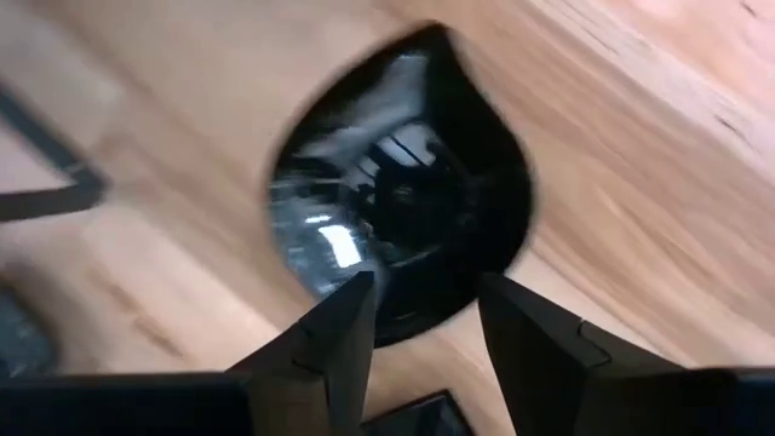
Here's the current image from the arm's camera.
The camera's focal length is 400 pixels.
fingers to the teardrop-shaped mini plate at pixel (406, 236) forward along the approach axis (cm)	3
